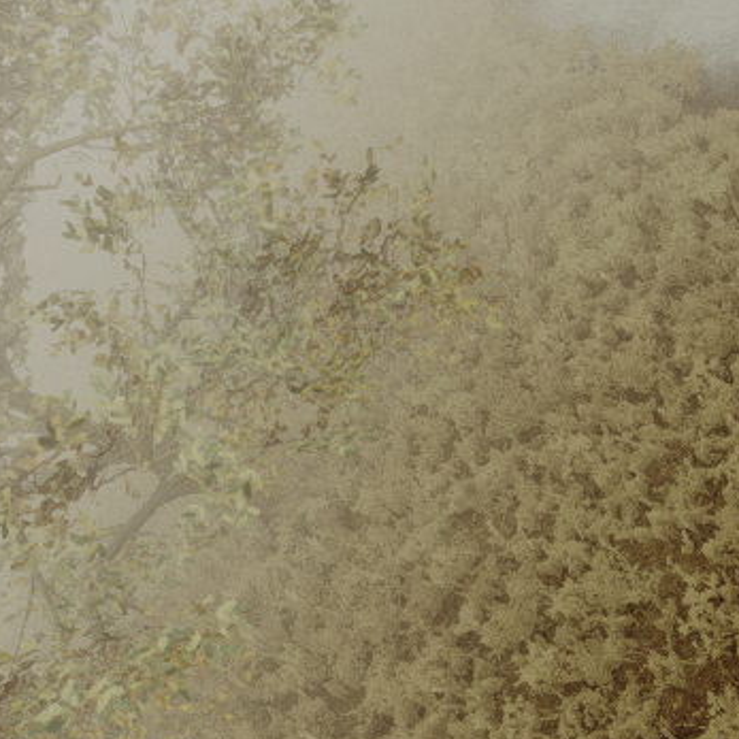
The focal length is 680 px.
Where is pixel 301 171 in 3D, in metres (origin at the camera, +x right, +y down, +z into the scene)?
(-1.69, -5.34, 18.67)

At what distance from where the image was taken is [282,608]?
33.8 feet

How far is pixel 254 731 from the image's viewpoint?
29.6 feet

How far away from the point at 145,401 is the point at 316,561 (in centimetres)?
456

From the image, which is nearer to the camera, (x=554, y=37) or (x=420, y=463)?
(x=420, y=463)

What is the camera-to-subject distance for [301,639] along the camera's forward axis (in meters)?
9.52

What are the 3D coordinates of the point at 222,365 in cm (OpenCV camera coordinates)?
(-146, -6, 740)

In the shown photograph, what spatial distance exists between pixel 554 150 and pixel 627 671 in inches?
343

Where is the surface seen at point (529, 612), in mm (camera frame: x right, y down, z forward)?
(1713, 2544, 7036)

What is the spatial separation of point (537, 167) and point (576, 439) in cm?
604

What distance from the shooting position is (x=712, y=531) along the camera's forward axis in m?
6.40

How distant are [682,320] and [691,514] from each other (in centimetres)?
226

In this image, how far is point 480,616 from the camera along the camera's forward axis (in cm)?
771

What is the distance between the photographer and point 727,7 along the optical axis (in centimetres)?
1092

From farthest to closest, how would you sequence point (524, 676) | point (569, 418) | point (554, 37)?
point (554, 37)
point (569, 418)
point (524, 676)

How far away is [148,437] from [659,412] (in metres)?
6.69

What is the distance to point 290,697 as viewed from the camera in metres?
9.31

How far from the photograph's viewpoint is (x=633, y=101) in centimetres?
1047

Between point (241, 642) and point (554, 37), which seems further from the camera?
point (554, 37)

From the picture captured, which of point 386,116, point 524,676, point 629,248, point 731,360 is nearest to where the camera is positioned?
point 524,676

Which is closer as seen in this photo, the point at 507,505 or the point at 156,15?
the point at 507,505

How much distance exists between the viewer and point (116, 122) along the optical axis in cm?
1104
